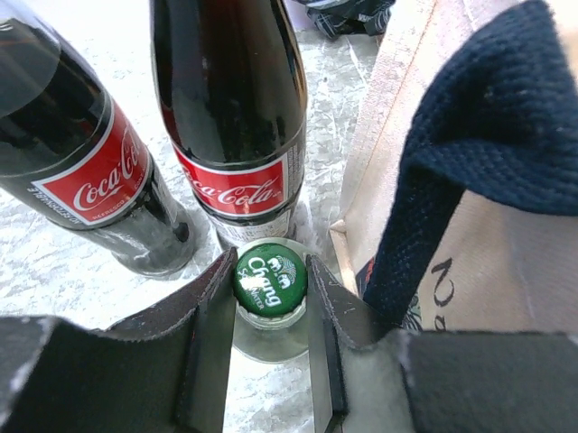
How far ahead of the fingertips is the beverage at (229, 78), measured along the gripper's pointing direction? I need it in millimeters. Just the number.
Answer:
23
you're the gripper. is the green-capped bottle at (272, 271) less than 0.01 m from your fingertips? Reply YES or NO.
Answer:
NO
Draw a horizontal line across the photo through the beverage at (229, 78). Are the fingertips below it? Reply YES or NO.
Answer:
YES
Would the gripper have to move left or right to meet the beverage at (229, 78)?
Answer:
left
